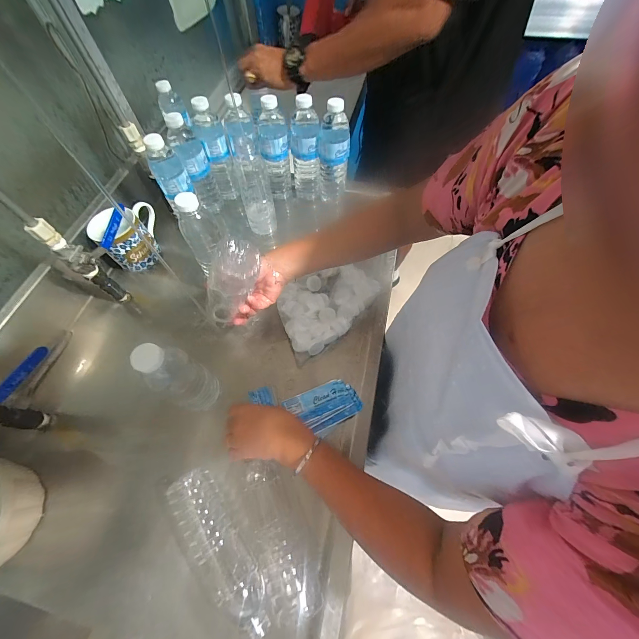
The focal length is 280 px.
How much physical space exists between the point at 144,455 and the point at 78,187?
0.576 m

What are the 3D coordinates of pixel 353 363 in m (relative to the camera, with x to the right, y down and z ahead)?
(0.061, 0.079, 0.511)

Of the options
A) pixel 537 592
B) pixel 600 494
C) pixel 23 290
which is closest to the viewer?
pixel 600 494

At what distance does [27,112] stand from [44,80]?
7.3 centimetres

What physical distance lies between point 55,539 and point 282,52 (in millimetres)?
972

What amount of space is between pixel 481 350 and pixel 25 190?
80.9cm

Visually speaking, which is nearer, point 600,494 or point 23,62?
point 600,494

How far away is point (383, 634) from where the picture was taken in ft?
1.652

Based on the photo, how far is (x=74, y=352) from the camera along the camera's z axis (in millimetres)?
546

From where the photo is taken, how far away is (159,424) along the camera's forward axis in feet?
1.571

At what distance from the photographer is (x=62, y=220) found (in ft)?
1.979

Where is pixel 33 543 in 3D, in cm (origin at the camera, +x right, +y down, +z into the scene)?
(-40.7, 32.0, 40.5)

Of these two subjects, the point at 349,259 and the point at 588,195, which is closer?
the point at 588,195

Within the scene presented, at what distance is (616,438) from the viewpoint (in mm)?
151

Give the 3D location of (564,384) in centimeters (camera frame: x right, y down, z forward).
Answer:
(15.2, 4.0, 17.6)

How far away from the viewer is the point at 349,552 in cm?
40.7

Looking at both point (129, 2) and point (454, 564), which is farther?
point (129, 2)

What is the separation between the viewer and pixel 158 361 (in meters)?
0.313

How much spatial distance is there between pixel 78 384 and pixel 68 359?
53 millimetres

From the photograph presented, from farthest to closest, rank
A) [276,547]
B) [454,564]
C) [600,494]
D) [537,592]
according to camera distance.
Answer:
[276,547] > [454,564] > [537,592] > [600,494]

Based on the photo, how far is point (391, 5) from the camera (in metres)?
0.522

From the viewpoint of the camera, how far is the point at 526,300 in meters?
0.208

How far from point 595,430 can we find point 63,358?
0.742m
